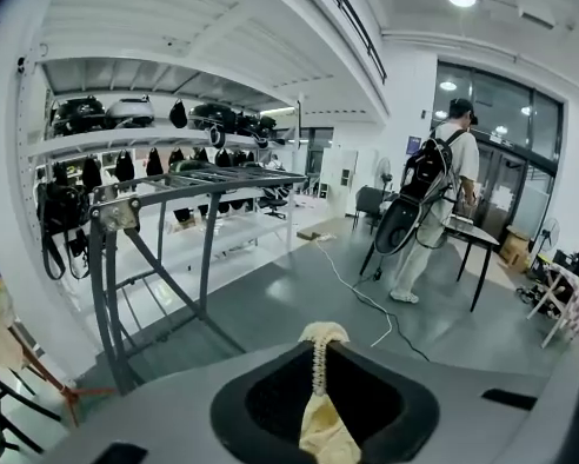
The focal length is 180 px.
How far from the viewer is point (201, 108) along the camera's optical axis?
3.805 ft

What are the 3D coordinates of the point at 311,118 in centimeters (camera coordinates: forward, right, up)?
(489.7, 55.3, 339.9)

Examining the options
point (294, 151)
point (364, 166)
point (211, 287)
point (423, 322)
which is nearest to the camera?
point (423, 322)

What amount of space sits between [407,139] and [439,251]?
2.873m

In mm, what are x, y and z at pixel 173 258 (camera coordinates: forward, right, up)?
(1193, -839, -172)

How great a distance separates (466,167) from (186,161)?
1.879 metres

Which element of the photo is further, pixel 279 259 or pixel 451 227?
pixel 279 259

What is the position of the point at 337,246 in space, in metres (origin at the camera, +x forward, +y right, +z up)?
(2.373, 0.651, -0.198)

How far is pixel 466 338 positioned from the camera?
0.819 m

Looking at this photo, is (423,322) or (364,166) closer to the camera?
(423,322)

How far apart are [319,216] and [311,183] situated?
150.9cm

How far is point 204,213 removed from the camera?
1.801 meters

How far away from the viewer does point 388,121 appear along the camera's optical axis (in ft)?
12.190

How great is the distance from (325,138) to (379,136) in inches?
66.44

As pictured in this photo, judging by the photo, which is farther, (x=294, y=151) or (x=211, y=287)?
(x=294, y=151)

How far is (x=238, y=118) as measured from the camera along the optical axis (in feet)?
4.685

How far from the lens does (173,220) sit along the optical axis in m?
1.832

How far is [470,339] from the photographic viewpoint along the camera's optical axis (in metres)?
0.797

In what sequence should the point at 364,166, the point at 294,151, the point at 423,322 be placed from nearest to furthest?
1. the point at 423,322
2. the point at 294,151
3. the point at 364,166

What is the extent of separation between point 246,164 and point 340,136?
3.859 metres

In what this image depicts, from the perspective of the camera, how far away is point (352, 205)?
4.428 meters

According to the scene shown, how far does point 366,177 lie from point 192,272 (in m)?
4.138

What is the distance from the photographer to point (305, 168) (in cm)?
568.7
